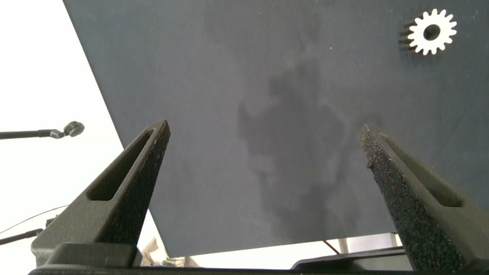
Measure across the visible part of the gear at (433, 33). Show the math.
Physical size ≈ 4.2 cm
Opposite edges: (411, 21), (450, 42)
Size in pixels = √((450 − 411)² + (42 − 21)²) = 44 px
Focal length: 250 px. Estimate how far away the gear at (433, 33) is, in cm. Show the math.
Distance from the camera = focal length × physical size / size in pixels = 250 × 4.2 / 44 = 23.9 cm
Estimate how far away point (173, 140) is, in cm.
35.4
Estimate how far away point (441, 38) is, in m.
0.243
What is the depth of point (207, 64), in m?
0.316
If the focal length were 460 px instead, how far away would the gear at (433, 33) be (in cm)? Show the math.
Distance from the camera = focal length × physical size / size in pixels = 460 × 4.2 / 44 = 43.9 cm
